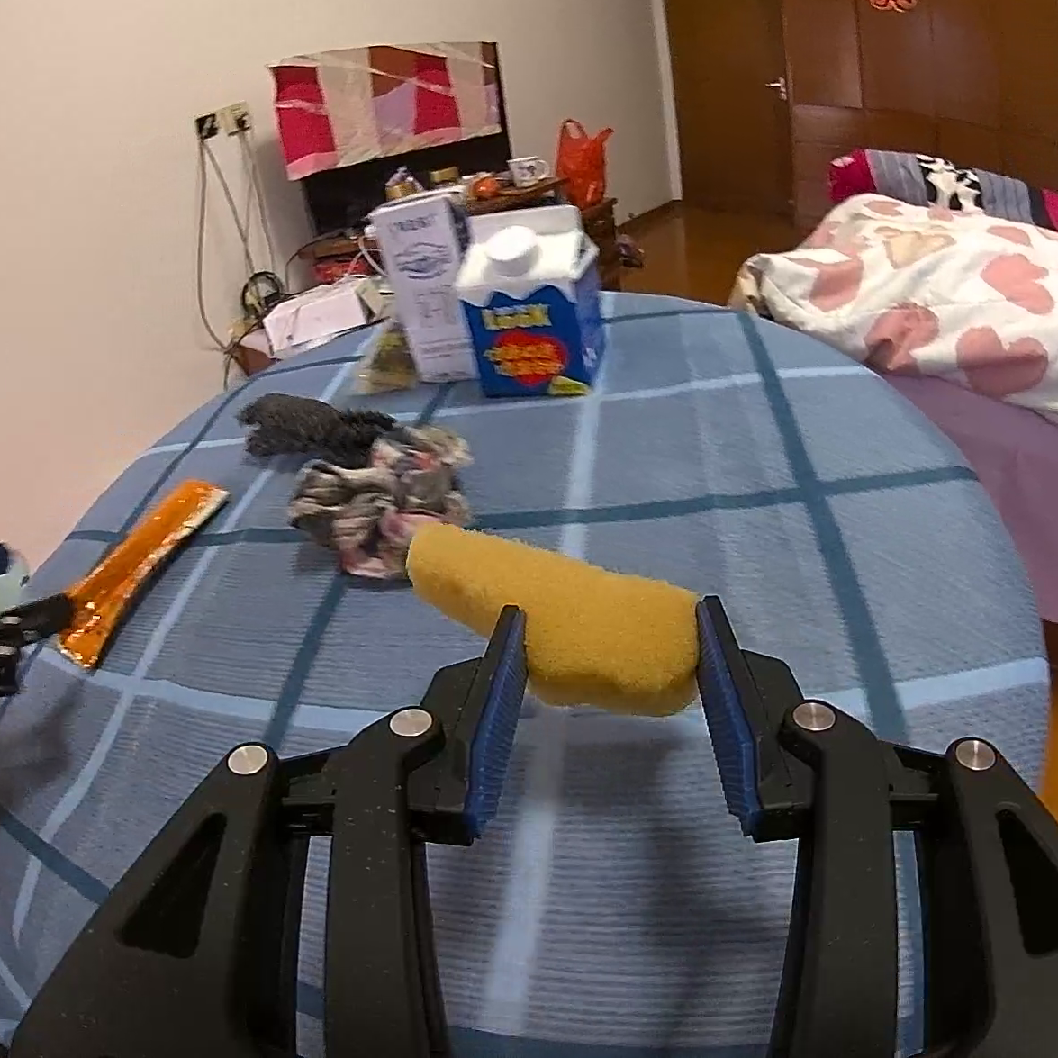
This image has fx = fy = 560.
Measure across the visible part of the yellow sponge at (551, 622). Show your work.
Physical size ≈ 3.2 cm
Edge pixels: (533, 690), (569, 558)
Size in the image = √((569 - 533)² + (690 - 558)²) = 137 px
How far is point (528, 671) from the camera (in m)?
0.115
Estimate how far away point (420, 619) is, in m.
0.209
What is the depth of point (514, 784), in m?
0.149
